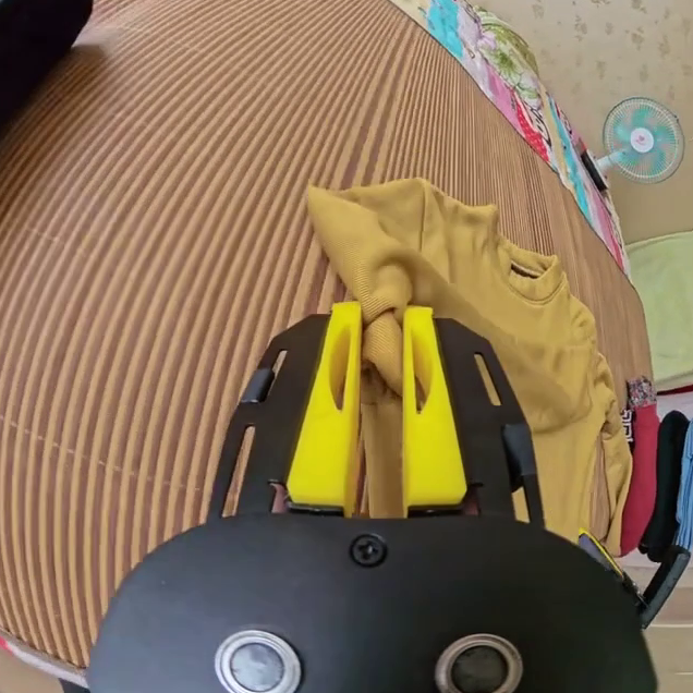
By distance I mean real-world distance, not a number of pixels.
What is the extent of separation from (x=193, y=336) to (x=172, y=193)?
0.270 feet

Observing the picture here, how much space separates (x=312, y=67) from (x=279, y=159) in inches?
5.09

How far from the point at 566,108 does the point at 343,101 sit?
142.1 cm

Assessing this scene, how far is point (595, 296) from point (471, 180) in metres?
0.478

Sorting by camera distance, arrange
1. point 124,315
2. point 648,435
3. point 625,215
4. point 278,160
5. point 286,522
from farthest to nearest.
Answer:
point 625,215
point 648,435
point 278,160
point 124,315
point 286,522

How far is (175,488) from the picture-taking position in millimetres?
130

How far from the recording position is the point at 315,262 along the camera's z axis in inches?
7.43

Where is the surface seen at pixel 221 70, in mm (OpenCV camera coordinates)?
(-104, -204, 166)

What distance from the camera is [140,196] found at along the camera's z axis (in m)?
0.137

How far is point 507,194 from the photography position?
1.246ft

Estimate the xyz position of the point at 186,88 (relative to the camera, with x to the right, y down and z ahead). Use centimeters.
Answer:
(-11.9, -17.3, 15.2)

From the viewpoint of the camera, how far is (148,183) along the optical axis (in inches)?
5.50

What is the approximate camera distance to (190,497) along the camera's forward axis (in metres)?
0.133

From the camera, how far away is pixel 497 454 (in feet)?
0.225

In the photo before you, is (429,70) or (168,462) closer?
(168,462)

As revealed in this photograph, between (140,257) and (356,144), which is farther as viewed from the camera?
(356,144)

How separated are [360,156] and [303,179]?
0.221 feet

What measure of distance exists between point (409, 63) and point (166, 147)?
0.366m

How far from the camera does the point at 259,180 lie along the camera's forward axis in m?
0.176

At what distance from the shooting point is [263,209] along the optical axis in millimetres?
174

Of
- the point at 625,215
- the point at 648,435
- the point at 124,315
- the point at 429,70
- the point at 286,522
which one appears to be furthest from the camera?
the point at 625,215

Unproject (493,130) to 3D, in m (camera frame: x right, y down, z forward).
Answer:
(0.250, -0.375, 0.411)
